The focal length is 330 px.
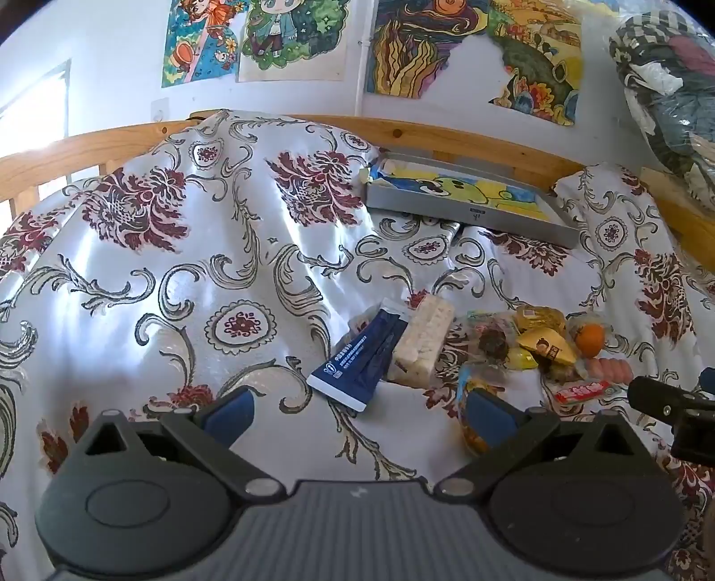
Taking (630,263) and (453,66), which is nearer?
(630,263)

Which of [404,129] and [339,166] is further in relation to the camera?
[404,129]

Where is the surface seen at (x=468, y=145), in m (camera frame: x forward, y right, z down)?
(0.622, 0.231, -0.353)

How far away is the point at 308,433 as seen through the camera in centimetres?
19.5

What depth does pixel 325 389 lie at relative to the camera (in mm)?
223

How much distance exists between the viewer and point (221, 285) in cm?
31.3

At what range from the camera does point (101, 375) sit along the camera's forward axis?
6.92 inches

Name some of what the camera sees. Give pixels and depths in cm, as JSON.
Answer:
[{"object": "blue pouch", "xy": [352, 362], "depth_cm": 25.5}]

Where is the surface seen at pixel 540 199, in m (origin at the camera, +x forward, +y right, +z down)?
(0.599, 0.381, -0.234)

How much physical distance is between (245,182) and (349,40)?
0.503 metres

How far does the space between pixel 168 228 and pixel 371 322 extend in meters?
0.245

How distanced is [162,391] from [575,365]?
1.194 feet

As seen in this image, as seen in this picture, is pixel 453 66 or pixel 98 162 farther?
pixel 453 66

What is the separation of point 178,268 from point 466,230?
15.27 inches

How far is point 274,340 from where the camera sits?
0.281 metres

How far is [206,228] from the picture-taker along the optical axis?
0.357m

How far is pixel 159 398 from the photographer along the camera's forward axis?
19.8cm

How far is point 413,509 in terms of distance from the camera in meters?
0.053
